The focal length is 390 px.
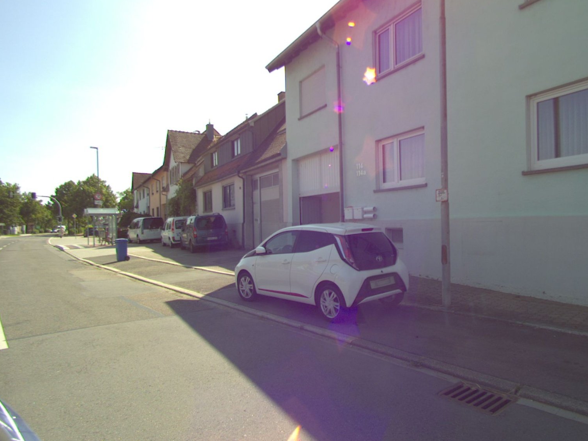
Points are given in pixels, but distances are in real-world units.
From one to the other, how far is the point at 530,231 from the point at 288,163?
957cm

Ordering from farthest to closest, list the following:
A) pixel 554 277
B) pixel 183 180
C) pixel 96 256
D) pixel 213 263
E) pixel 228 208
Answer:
pixel 183 180, pixel 228 208, pixel 96 256, pixel 213 263, pixel 554 277

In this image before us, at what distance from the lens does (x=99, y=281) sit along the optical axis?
9828 millimetres

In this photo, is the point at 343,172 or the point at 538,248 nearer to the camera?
the point at 538,248

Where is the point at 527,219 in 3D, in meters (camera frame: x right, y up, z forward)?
(4.11, 0.02, 6.64)

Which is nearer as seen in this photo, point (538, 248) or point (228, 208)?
point (538, 248)

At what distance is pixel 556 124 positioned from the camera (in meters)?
7.54

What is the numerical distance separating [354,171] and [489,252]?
478 cm

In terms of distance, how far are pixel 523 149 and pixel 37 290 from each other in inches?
399

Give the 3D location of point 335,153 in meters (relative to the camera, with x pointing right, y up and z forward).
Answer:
(1.35, 2.09, 12.44)

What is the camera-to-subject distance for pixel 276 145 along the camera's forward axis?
14.9 meters

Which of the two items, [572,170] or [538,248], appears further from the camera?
[538,248]

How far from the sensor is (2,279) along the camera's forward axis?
10.3 metres

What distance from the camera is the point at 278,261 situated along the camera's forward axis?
682cm

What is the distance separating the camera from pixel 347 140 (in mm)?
11376

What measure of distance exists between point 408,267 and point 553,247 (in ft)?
8.05

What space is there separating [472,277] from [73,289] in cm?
841

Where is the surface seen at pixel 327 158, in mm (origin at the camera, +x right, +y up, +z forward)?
(1134, 2001, 12909)

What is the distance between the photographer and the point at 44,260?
649 inches

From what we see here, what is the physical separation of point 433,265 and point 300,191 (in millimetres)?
7087

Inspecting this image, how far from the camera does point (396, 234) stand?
6.45m

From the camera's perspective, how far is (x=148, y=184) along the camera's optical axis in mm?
49821

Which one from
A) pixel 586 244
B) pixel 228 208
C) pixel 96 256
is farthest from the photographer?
pixel 228 208
